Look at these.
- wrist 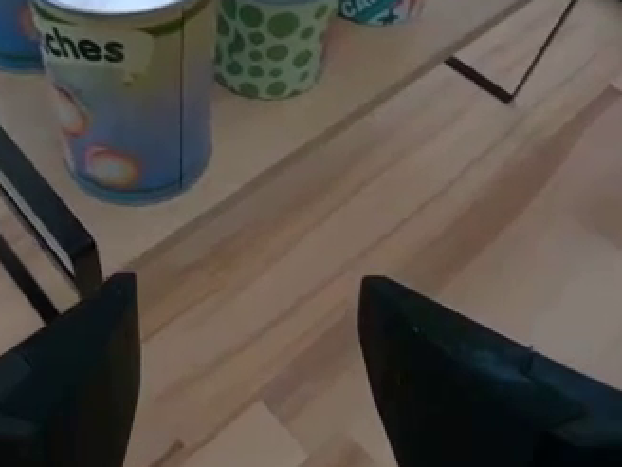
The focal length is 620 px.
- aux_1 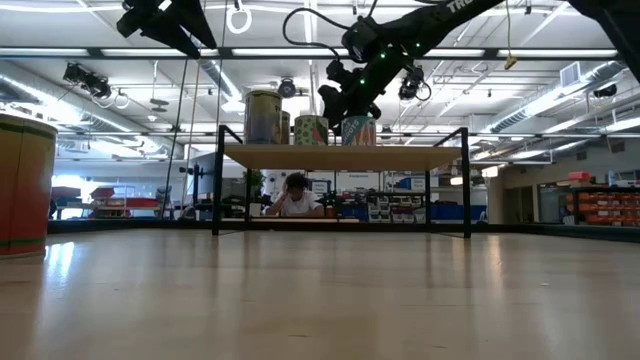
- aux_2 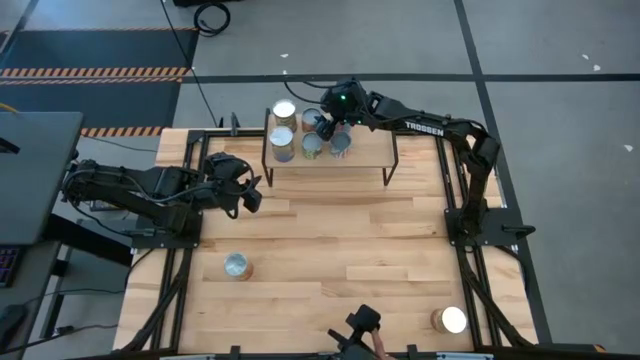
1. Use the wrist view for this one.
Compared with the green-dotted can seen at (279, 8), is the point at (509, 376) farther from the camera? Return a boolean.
False
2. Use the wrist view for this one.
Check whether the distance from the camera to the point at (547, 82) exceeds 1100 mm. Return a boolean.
False
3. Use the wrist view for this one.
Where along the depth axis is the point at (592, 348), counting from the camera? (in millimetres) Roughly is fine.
430 mm.
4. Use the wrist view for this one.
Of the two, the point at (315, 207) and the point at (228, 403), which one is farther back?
The point at (315, 207).
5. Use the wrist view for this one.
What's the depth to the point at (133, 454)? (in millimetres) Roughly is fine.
341 mm.
